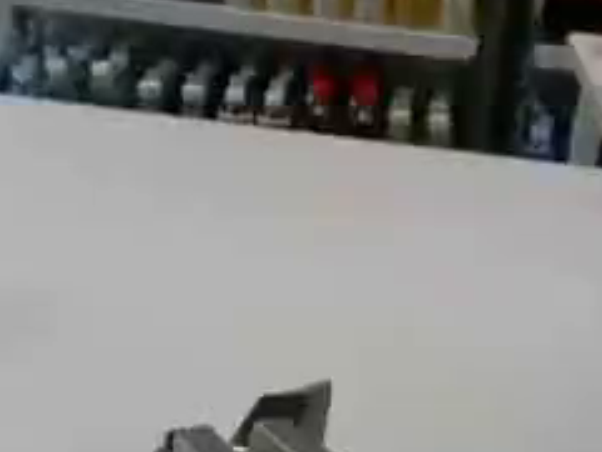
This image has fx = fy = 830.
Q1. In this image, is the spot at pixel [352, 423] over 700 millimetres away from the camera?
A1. No.

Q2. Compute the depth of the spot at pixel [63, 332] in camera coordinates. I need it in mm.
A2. 452

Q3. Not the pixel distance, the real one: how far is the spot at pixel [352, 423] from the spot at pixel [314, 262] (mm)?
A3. 156

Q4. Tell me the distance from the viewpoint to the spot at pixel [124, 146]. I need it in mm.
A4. 682

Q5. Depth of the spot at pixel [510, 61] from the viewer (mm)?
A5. 1283

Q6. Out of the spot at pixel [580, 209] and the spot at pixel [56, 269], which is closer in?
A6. spot at pixel [56, 269]

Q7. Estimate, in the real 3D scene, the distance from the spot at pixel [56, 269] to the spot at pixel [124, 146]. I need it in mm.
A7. 191

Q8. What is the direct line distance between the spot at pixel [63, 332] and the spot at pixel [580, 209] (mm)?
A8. 378

